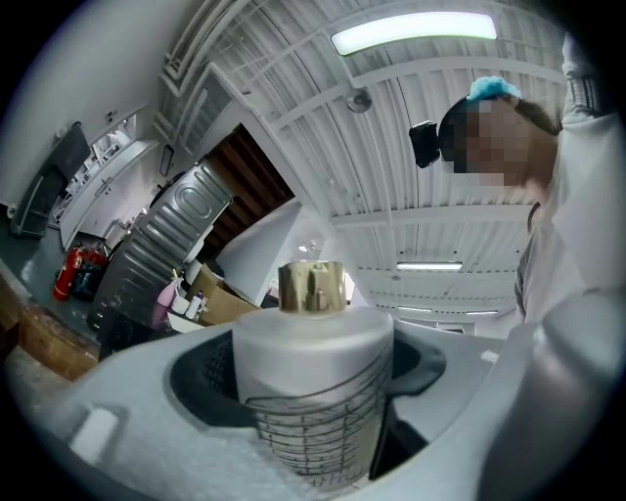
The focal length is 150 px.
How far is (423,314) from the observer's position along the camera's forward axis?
16.137 ft

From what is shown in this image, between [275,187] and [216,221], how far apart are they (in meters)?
1.30

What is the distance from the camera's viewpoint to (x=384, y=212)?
7.054ft

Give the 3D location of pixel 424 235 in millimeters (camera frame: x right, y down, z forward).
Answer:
(1963, -240, 2242)

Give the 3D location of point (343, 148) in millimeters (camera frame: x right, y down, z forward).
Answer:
(374, -1213, 1556)

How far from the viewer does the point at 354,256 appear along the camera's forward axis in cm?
359.7

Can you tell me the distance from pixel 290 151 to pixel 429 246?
2.88m

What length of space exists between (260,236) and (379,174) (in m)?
1.97

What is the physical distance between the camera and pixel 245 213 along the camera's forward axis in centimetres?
242.7

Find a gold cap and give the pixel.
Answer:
[312, 288]

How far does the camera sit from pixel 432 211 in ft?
5.69

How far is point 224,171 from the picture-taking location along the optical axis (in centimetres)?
183.6

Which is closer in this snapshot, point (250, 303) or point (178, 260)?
point (178, 260)

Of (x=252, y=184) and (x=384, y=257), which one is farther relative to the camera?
(x=384, y=257)

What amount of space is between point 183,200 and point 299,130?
148.5 centimetres

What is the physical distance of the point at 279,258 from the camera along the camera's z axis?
73.65 inches

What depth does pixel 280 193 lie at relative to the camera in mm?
2246
